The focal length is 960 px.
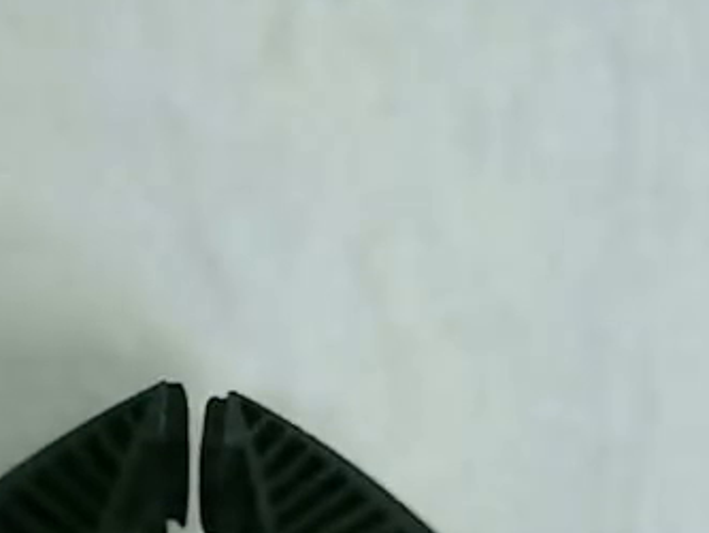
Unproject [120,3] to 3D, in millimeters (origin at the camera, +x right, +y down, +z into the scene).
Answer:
(-34, -38, 137)

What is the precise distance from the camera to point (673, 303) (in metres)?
0.155

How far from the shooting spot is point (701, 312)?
0.510 feet

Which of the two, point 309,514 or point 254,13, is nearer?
point 309,514

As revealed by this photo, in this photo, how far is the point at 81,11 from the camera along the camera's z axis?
0.135 metres

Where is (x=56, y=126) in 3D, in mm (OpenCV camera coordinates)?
(-42, -20, 133)

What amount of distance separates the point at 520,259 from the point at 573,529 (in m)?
0.041

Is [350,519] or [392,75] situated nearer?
[350,519]

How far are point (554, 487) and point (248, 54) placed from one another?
0.259 feet

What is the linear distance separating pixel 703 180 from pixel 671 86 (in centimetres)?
1.5

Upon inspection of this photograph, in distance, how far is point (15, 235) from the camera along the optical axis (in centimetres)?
13.0

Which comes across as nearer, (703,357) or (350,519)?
(350,519)

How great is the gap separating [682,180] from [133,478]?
0.097 metres

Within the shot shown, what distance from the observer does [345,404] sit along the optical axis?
0.461 feet

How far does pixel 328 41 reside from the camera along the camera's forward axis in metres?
0.144

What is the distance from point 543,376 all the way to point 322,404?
0.034 meters

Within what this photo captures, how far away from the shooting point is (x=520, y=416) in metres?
0.147

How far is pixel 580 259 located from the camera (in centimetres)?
15.2

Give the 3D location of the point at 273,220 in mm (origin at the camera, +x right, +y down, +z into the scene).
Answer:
(-12, -7, 140)

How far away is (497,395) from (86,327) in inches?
2.43

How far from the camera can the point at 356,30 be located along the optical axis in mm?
146
